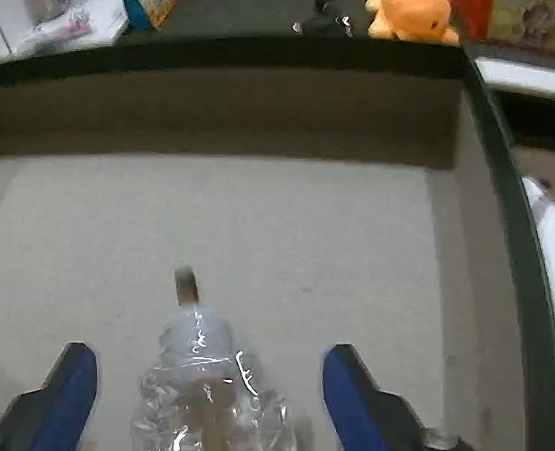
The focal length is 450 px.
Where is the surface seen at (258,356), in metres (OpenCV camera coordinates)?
(-0.006, 0.044, 0.146)

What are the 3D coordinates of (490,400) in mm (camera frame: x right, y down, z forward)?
(61, 47, 110)

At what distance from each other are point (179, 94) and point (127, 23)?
891 mm

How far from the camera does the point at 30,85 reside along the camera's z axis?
20.2cm

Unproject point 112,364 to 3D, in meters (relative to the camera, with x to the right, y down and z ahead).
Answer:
(-0.057, 0.049, 0.145)

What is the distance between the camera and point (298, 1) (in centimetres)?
97.6

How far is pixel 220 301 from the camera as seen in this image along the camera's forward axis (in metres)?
0.161

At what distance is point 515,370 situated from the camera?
0.331 ft

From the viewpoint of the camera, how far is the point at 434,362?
141 millimetres

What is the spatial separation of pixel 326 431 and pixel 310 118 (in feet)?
0.429

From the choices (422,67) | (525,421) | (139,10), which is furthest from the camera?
(139,10)

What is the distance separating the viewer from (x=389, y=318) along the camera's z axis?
0.153 m

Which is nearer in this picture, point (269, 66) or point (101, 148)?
point (269, 66)

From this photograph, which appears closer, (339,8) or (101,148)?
(101,148)

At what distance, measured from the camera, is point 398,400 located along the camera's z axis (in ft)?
0.301

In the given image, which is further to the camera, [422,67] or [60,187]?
[60,187]

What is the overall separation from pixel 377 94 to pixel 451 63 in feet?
0.118

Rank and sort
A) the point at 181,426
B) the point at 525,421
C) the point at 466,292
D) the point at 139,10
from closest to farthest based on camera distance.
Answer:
the point at 525,421 → the point at 181,426 → the point at 466,292 → the point at 139,10

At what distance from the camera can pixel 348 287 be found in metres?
0.162

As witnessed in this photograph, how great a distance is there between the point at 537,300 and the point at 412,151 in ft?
0.367

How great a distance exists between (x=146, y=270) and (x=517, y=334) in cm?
13.3

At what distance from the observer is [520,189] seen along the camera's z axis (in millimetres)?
116

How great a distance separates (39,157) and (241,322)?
0.494 feet
